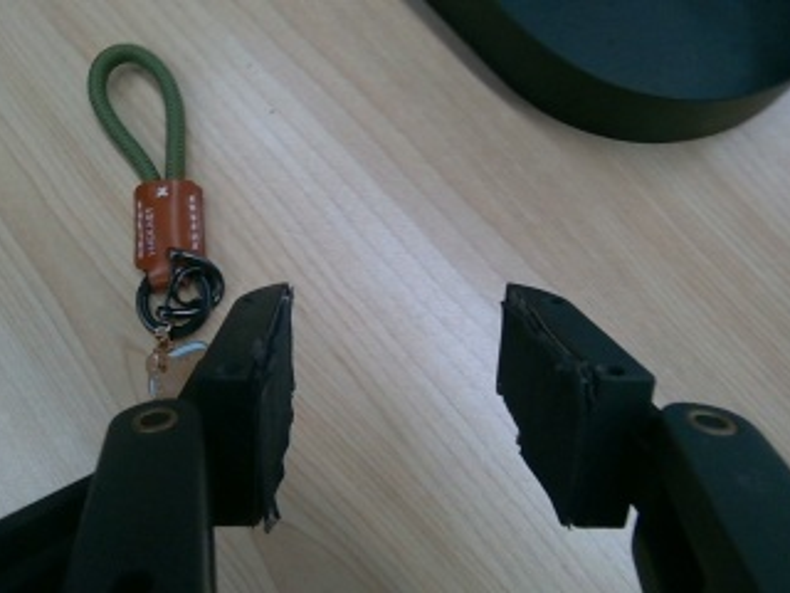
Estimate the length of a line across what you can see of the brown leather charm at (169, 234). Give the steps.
Actual span ≈ 3.6 cm
Opposite edges: (169, 181), (169, 277)
Span in the image = 277 - 181 = 96 px
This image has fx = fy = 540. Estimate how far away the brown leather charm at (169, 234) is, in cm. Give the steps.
Distance = focal length × actual span / span in the image = 540 × 3.6 / 96 = 20.2 cm
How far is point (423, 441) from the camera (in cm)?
18.5
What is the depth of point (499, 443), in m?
0.185
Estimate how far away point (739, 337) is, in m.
0.191
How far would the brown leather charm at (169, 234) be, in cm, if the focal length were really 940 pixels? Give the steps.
Distance = focal length × actual span / span in the image = 940 × 3.6 / 96 = 35.2 cm
